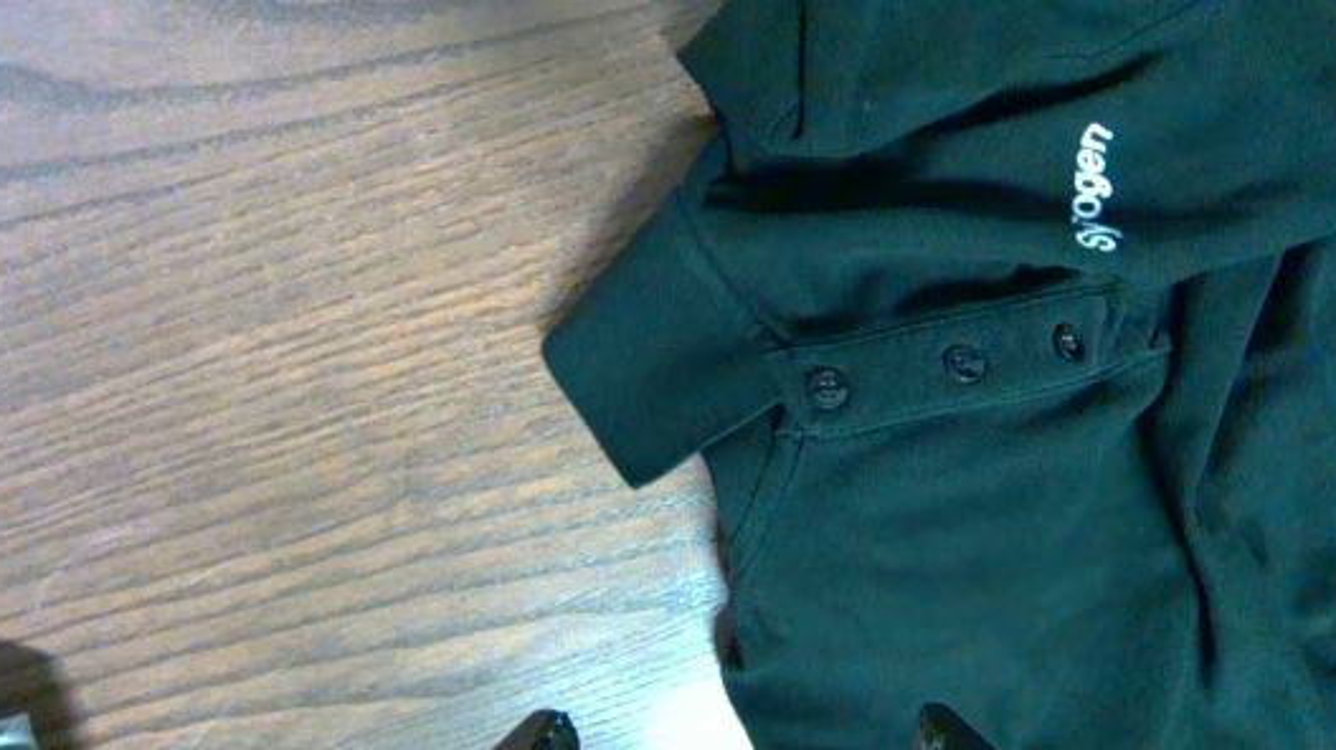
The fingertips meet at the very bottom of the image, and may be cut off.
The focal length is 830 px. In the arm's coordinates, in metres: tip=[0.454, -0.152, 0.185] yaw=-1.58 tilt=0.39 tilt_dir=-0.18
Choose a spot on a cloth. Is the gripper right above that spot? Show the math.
Cloth: at (1058, 305)
Where the gripper would land: (682, 514)
Offset right in the image ≈ 0.114 m
Offset up in the image ≈ 0.070 m
Image right, in the arm's axes = (cos(yaw), sin(yaw)) = (cos(-1.58), sin(-1.58)) = (-0.009, -1.000)
Image up, in the arm's axes = (-sin(yaw), cos(yaw)) = (1.000, -0.009)
Move = offset right × image right + offset up × image up = 0.114 × (-0.009, -1.000) + 0.070 × (1.000, -0.009) = (0.069, -0.115) m
Goal = tip + move = (0.454, -0.152) + (0.069, -0.115) = (0.523, -0.267) m
Length of the move = √(0.069² + (-0.115)²) = 0.134 m
Lined up (within 0.02 m)? 0.134 ≥ 0.02, so no
